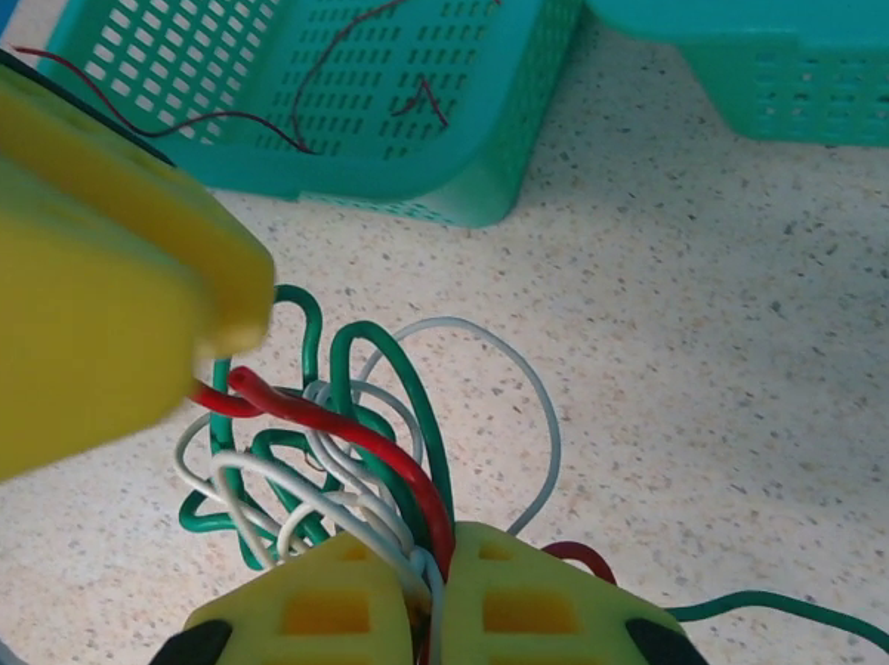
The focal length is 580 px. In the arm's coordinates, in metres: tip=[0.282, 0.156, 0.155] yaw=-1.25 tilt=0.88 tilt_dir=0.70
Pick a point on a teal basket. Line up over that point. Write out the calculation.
Teal basket: at (431, 158)
Going straight down, the gripper lands at: (585, 549)
Error right in the image ~ -0.014 m
Error up in the image ~ 0.107 m
Image right, in the arm's axes = (cos(yaw), sin(yaw)) = (cos(-1.25), sin(-1.25)) = (0.315, -0.949)
Image up, in the arm's axes = (-sin(yaw), cos(yaw)) = (0.949, 0.315)
Move = error right * image right + error up * image up = -0.014 * (0.315, -0.949) + 0.107 * (0.949, 0.315) = (0.097, 0.047) m
New position = tip + move = (0.282, 0.156) + (0.097, 0.047) = (0.379, 0.203) m
Length of the move = sqrt(0.097**2 + 0.047**2) = 0.108 m
Lined up already (within 0.02 m)? 0.108 >= 0.02, so no
